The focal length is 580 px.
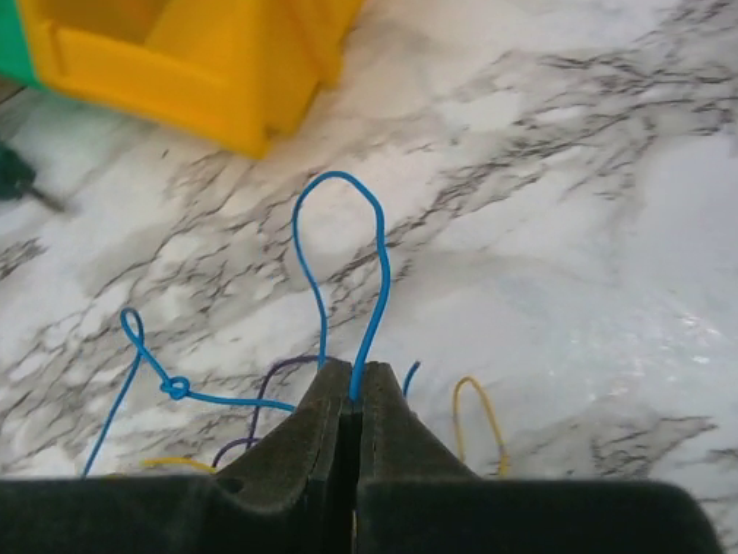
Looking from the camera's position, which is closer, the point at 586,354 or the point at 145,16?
the point at 586,354

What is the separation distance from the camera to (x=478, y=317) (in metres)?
0.22

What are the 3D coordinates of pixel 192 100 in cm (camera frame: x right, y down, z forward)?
(-6.9, -6.9, 22.9)

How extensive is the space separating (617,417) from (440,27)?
181mm

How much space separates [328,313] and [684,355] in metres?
0.13

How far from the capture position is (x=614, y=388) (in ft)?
0.64

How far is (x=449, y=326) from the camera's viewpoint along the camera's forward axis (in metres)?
0.22

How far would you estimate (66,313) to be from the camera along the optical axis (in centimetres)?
28.0

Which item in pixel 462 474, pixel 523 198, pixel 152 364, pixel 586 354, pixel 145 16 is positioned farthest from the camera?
pixel 145 16

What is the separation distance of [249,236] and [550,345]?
138 mm

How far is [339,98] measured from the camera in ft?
0.87

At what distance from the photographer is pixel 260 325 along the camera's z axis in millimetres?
244

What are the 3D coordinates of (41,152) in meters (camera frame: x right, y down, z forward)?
(-0.179, -0.068, 0.319)

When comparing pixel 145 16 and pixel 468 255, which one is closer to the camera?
pixel 468 255

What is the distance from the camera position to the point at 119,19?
274 millimetres

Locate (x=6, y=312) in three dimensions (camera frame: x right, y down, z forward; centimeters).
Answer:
(-18.4, 1.8, 29.3)

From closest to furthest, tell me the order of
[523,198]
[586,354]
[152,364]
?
[586,354], [523,198], [152,364]

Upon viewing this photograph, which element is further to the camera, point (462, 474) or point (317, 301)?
point (317, 301)

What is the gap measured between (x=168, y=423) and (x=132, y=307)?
0.06 m

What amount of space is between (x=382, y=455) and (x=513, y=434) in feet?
0.42

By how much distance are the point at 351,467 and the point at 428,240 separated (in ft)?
0.51

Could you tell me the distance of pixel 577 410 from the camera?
19.5 cm

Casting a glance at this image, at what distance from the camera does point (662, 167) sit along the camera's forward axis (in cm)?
21.0
